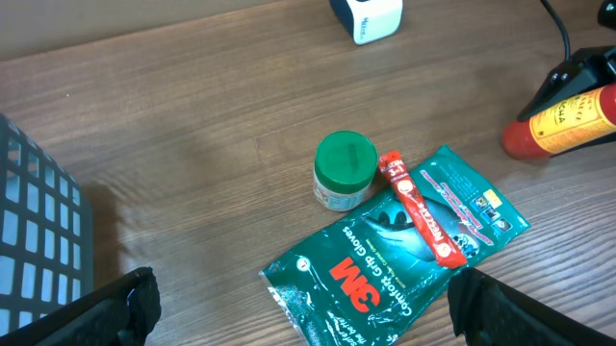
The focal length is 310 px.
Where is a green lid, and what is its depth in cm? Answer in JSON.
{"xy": [345, 161], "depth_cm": 32.4}
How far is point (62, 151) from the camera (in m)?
0.427
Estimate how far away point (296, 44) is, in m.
0.521
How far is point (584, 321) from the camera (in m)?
0.332
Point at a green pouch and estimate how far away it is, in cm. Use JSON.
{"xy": [358, 280], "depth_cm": 33.5}
